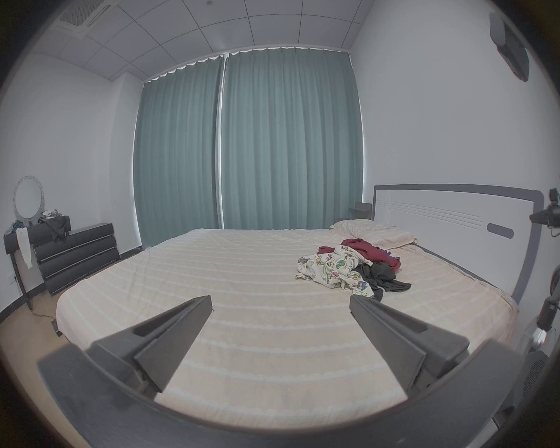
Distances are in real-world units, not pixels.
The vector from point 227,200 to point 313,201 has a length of 106.4 centimeters.
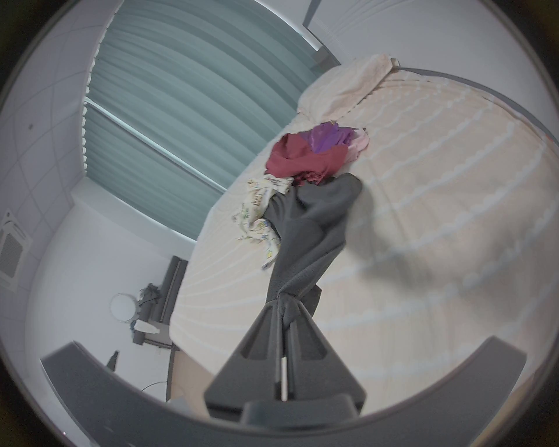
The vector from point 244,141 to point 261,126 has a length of 23.7 centimeters.
